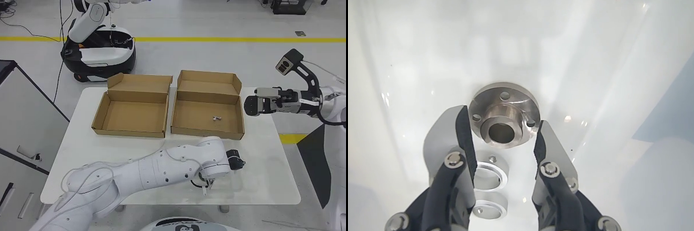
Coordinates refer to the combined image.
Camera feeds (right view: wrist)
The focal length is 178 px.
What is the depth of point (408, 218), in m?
0.070
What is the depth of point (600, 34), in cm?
10.2
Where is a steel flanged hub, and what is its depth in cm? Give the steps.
Position in the image: (503, 116)
Edge pixels: (498, 82), (510, 147)
Size in the image = sqrt((510 - 498)^2 + (147 - 82)^2) = 66 px
Physical size: about 4.8 cm
Distance = focal length * physical size / size in the image = 178 * 4.8 / 66 = 12.9 cm
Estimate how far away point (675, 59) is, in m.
0.103
